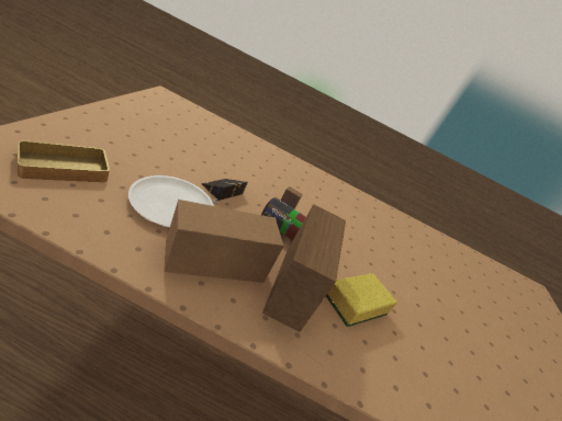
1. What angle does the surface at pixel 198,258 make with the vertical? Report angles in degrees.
0 deg
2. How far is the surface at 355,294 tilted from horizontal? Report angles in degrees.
0 deg
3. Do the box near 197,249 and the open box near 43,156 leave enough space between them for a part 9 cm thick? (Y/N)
Y
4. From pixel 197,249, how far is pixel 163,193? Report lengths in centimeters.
20 cm
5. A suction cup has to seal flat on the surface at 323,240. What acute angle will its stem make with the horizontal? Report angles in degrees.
90 deg
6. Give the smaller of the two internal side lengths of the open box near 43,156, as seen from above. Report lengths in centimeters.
7 cm
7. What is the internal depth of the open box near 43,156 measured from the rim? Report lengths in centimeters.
2 cm
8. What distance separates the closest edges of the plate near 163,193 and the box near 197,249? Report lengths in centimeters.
2 cm
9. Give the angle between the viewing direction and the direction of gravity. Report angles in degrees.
59 deg
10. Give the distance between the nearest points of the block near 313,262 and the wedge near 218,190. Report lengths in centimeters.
17 cm
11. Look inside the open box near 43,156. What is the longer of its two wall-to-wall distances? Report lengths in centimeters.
12 cm
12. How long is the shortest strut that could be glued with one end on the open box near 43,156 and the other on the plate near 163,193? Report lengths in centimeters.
4 cm
